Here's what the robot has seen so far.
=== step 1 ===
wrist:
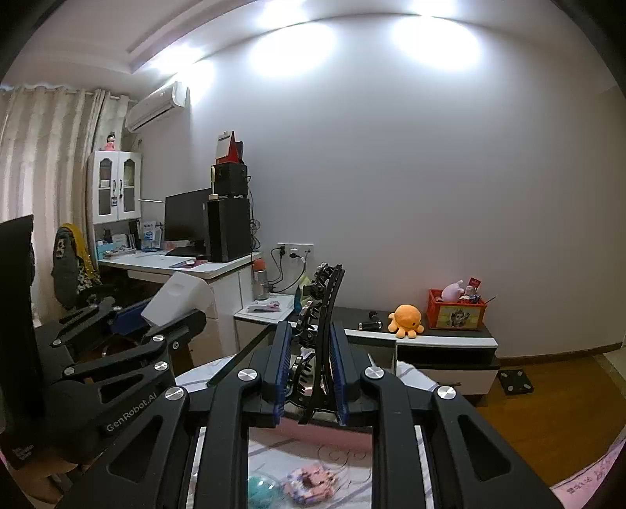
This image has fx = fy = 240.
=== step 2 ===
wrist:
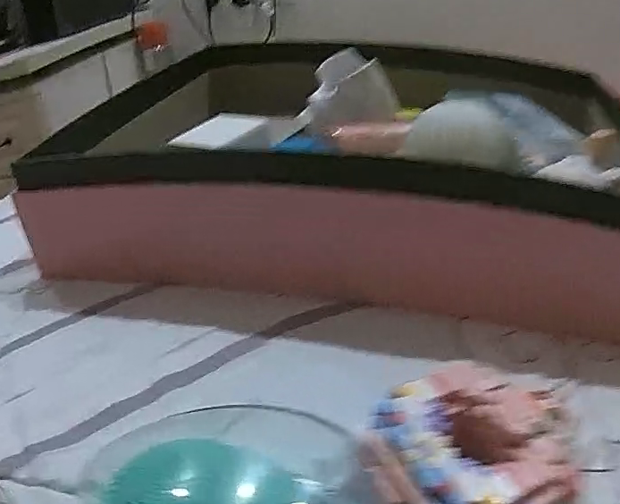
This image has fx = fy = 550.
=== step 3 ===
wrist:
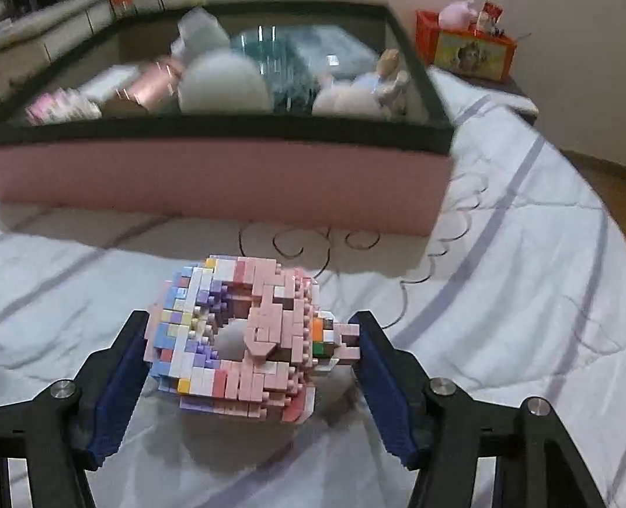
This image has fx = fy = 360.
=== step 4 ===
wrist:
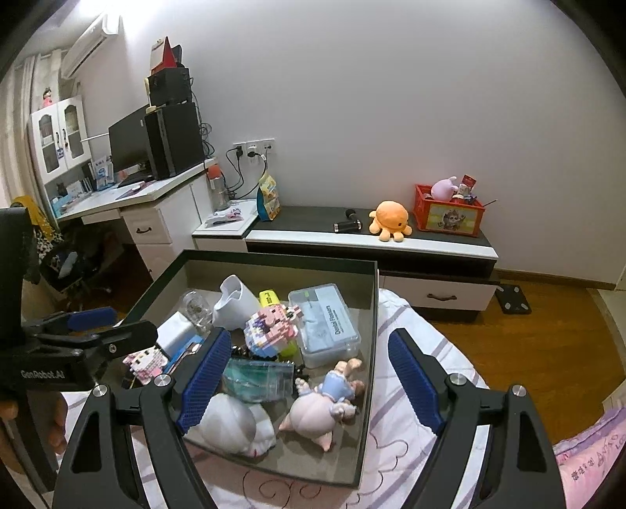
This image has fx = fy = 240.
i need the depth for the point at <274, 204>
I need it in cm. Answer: 121 cm
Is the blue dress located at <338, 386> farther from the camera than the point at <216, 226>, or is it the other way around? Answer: The point at <216, 226>
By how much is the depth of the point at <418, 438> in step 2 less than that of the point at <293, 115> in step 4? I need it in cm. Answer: 90 cm
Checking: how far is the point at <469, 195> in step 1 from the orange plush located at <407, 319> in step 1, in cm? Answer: 81 cm
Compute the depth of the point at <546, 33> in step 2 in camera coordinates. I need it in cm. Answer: 118 cm
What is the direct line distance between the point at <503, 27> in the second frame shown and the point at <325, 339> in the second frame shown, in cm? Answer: 126 cm
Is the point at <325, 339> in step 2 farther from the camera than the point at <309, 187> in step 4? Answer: Nope
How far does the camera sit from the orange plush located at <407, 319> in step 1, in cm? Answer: 111 cm
